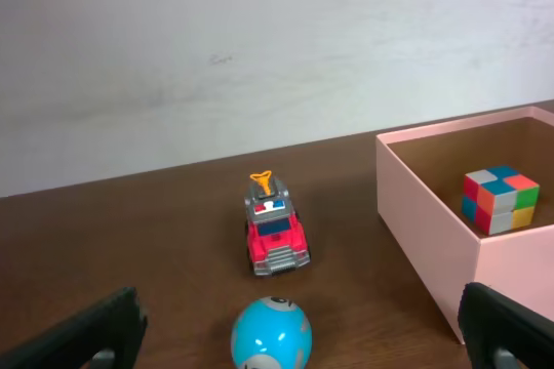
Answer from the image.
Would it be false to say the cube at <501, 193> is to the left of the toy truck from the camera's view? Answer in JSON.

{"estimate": "yes"}

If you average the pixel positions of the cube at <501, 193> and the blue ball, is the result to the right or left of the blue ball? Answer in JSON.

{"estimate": "right"}

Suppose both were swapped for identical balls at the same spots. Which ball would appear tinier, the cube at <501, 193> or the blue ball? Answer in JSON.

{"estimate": "the cube"}

